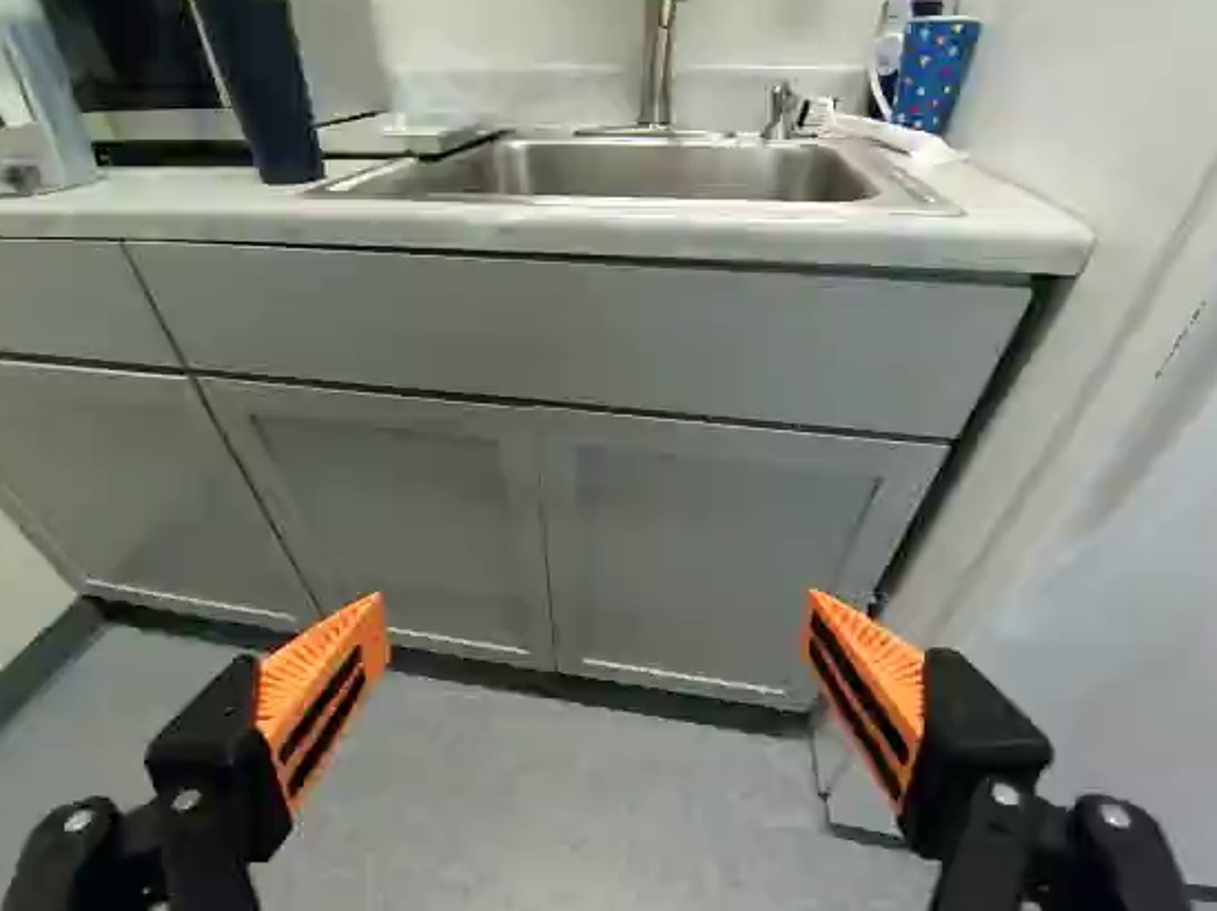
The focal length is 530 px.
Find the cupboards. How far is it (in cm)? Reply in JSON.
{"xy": [371, 493], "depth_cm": 76.0}
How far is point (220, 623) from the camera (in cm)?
109.5
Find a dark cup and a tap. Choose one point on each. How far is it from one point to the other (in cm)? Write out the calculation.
Dark cup: pixel (264, 80), depth ≈ 52.1 cm
Tap: pixel (661, 25), depth ≈ 73.5 cm
Gap across the image ≈ 49.5 cm
Depth gap = 73.5 − 52.1 = 21.4 cm
Distance = √(gap across the image² + depth gap²) = √(49.5² + 21.4²) = 53.9 cm
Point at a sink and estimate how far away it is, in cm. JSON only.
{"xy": [657, 173], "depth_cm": 82.5}
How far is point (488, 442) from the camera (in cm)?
65.1
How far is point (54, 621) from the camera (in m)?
1.056
